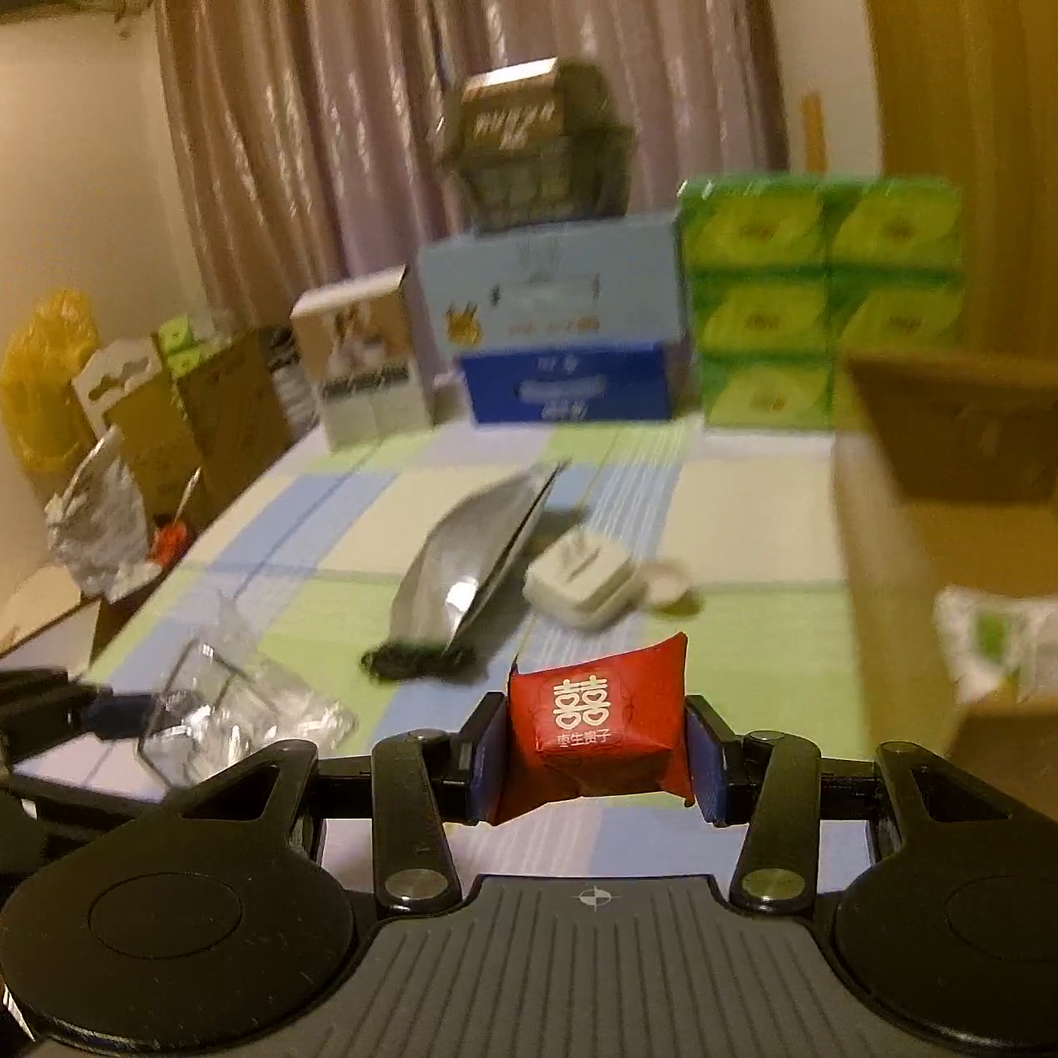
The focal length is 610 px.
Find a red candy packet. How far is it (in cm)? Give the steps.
Position in the image: (601, 729)
Edges: (586, 662), (599, 796)
Size in pixels = √((599 − 586)² + (796 − 662)²) = 135 px
Actual size ≈ 3.0 cm
Distance from the camera = focal length × actual size ÷ size in pixels = 610 × 3.0 ÷ 135 = 13.6 cm
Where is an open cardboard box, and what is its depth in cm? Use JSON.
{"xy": [1003, 505], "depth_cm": 42.5}
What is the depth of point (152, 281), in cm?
145.5
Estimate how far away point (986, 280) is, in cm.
60.3
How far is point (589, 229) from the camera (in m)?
0.510
